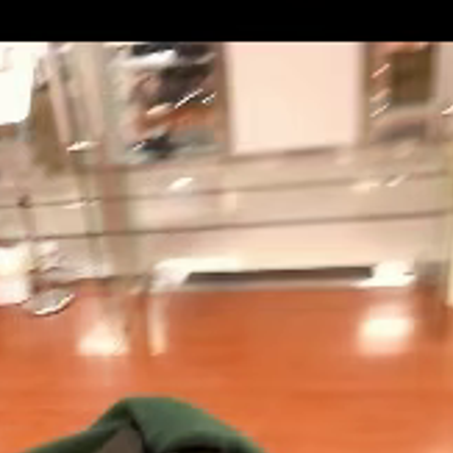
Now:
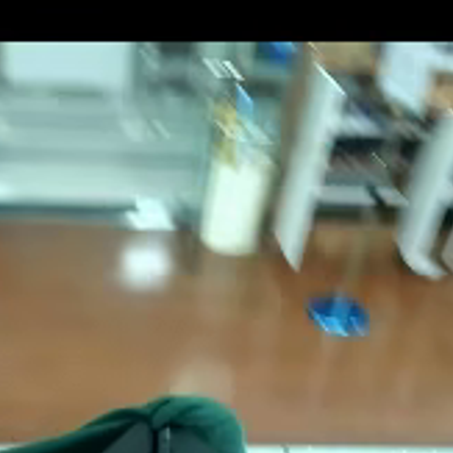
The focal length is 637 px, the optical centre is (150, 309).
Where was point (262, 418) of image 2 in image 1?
out of view
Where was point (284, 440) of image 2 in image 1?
out of view
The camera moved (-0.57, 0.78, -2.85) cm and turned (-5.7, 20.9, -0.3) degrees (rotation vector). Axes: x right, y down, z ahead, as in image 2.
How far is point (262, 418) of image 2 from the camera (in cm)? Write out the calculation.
Match in image 1: out of view, so can't triangulate
Estimated depth ≈ 102.3 cm
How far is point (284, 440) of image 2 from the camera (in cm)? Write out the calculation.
Match in image 1: out of view, so can't triangulate
Estimated depth ≈ 98.9 cm
